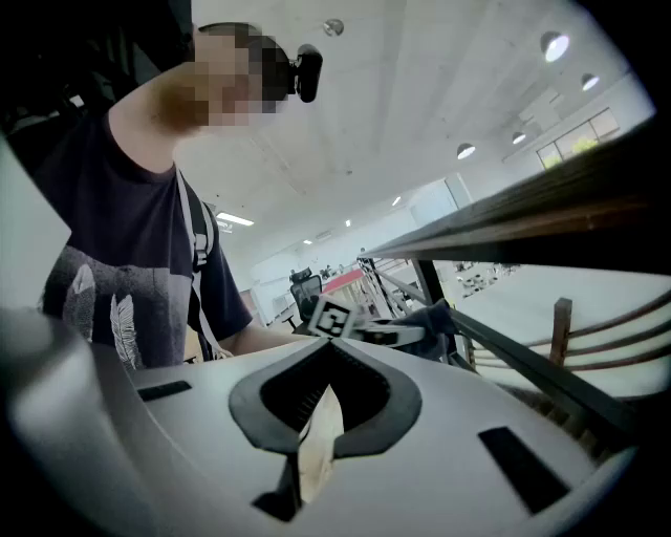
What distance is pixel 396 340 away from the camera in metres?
0.247

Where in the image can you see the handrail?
[545,223]

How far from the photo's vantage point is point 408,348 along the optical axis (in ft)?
0.787

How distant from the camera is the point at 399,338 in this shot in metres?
0.246
